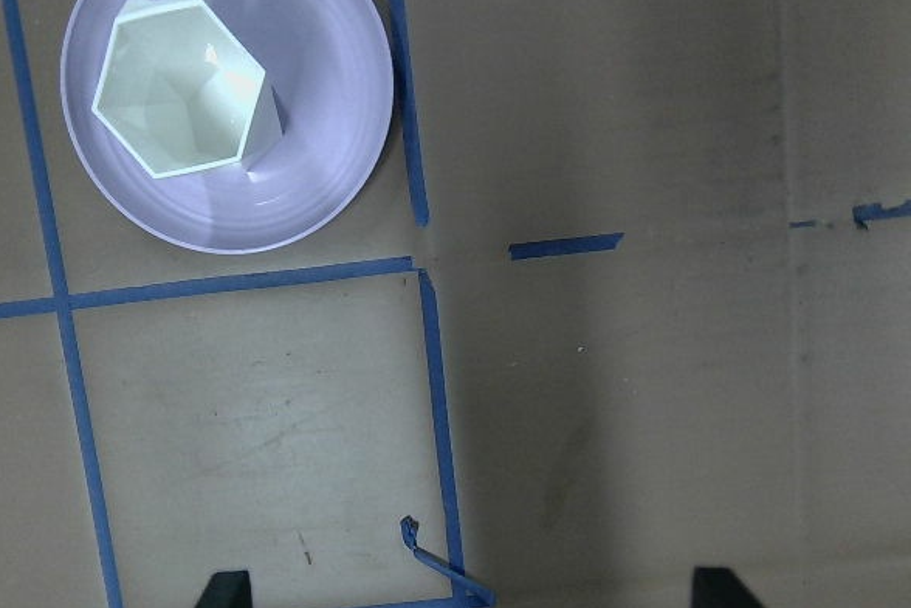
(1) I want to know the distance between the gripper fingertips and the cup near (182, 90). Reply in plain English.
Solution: 37.0 cm, roughly.
